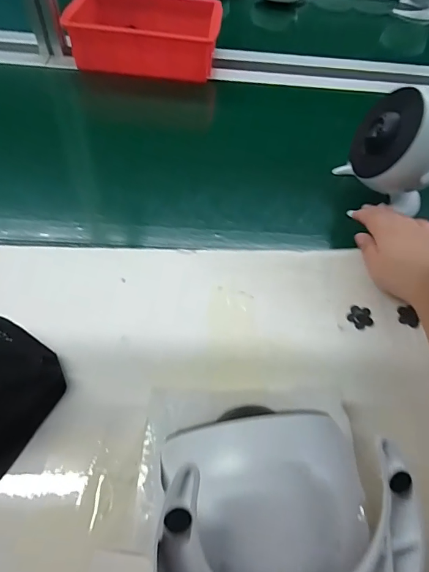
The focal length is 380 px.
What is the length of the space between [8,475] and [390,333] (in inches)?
13.54

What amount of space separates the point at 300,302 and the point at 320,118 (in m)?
0.535

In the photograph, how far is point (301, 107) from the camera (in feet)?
2.501

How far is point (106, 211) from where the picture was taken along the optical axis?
88.2cm

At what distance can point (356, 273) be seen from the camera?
0.412 metres

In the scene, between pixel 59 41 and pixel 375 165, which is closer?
pixel 375 165

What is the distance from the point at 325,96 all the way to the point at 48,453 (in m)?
0.753

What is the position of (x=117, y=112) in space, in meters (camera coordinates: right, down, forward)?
(-0.194, -0.348, 0.765)

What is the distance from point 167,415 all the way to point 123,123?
676 mm

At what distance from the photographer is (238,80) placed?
735 mm

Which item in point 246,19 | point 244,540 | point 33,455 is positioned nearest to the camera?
point 244,540

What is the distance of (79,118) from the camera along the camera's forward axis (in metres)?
0.756

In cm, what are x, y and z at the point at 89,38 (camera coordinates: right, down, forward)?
(-19.4, -38.4, 59.1)

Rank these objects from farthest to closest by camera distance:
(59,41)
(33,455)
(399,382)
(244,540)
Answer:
1. (59,41)
2. (399,382)
3. (33,455)
4. (244,540)

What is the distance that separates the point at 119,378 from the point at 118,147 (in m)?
0.624

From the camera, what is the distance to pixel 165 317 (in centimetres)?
37.1

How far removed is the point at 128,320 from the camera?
0.366 meters

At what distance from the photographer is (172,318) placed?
1.219 feet

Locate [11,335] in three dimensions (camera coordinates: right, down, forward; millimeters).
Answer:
(-166, 40, 318)

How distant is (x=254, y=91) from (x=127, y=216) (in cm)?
39.3

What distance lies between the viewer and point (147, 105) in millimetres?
758

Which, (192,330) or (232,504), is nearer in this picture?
(232,504)

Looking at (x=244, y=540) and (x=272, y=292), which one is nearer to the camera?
(x=244, y=540)
